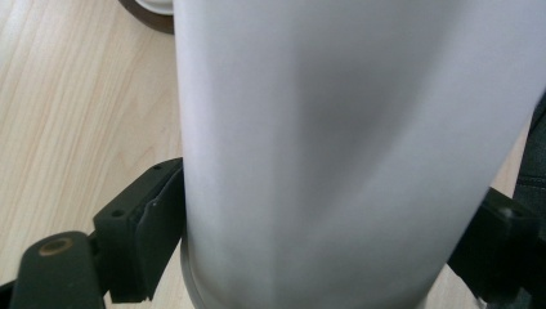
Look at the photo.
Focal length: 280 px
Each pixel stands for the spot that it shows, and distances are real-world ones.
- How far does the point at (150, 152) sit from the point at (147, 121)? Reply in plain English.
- I get 22 millimeters.
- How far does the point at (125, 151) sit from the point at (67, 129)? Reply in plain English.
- I get 46 millimeters.
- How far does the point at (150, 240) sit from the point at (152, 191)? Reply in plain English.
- I get 12 millimeters.
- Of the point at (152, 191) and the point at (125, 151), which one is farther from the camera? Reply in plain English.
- The point at (125, 151).
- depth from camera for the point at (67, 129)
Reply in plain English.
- I'd estimate 197 millimeters.
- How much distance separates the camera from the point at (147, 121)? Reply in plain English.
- 194 millimeters.
